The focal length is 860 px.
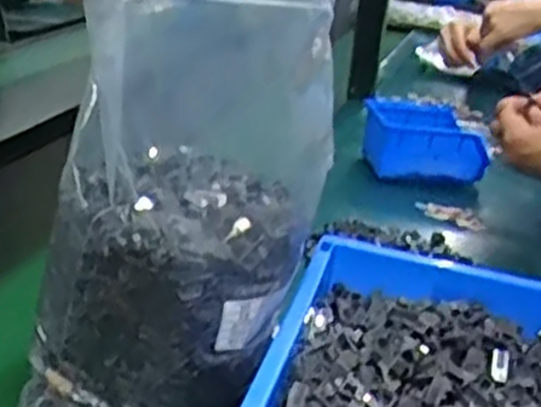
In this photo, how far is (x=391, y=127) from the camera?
3.364ft

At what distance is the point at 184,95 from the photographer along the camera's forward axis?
616 mm

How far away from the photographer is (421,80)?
170.7 centimetres

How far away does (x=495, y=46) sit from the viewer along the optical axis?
1296 mm

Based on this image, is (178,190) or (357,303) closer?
(178,190)

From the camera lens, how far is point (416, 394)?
0.540 meters

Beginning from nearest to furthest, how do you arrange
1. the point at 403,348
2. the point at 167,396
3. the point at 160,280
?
the point at 160,280 → the point at 167,396 → the point at 403,348

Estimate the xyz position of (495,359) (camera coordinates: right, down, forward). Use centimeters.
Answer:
(15.1, 10.5, 59.3)

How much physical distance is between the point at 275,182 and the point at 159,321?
15.0 centimetres

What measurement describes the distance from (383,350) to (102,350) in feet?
0.629

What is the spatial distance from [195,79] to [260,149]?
69mm

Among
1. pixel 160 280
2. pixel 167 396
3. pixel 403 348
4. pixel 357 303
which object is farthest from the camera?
pixel 357 303

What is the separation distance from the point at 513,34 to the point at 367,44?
23.5cm

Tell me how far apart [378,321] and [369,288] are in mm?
52

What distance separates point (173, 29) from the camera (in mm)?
601

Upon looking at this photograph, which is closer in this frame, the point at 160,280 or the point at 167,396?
the point at 160,280

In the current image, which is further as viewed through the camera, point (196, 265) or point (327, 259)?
point (327, 259)

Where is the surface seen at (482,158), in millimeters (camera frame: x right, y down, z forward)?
(258, -56, 1072)

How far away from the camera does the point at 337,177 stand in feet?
3.546

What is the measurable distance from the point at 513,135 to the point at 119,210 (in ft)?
1.626

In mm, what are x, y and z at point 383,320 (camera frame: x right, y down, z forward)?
(82, 86, 640)

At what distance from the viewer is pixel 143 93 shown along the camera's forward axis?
0.635m

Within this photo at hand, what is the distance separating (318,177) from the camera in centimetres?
56.5
